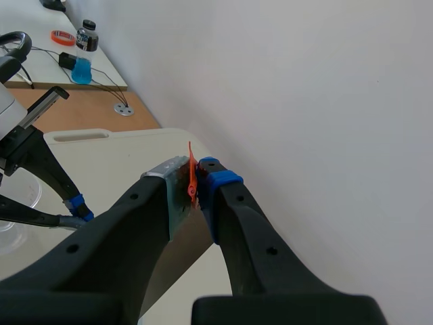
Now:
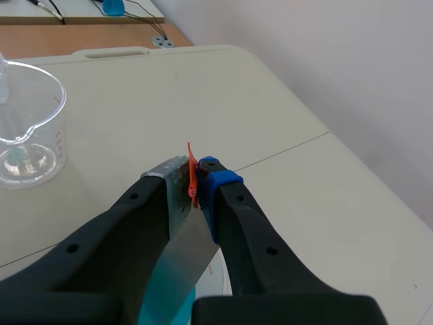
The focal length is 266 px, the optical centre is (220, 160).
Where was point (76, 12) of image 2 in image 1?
[45, 78]
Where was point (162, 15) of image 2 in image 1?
[125, 84]
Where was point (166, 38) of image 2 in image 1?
[126, 106]
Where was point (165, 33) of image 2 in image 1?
[126, 101]
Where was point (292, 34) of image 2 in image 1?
[230, 119]
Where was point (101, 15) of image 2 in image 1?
[69, 82]
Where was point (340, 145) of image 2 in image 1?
hidden
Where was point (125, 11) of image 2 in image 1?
[92, 79]
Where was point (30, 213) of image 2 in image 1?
out of view
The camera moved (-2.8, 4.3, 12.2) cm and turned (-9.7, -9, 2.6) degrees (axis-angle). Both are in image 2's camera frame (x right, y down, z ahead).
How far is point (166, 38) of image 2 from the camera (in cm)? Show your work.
In image 1: (126, 106)
Lens distortion: small
Without the rotation = (126, 106) rotated by (9.7, 9, -2.6) degrees = (164, 64)
Shift in y = 64 − 38 = 26 px
Pixels from centre = 64 − 160 = -96 px
Depth = (focal length × move down − pixels from centre × move ahead) / shift = (266 × 4.3 − (-96) × 12.2) / 26 = (1143.8 − (-1171.2)) / 26 = 2315 / 26 = 89.0 cm
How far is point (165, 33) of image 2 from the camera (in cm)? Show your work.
In image 1: (126, 101)
Lens distortion: small
Without the rotation = (126, 101) rotated by (9.7, 9, -2.6) degrees = (164, 59)
Shift in y = 59 − 33 = 26 px
Pixels from centre = 59 − 160 = -101 px
Depth = (focal length × move down − pixels from centre × move ahead) / shift = (266 × 4.3 − (-101) × 12.2) / 26 = (1143.8 − (-1232.2)) / 26 = 2376 / 26 = 91.4 cm
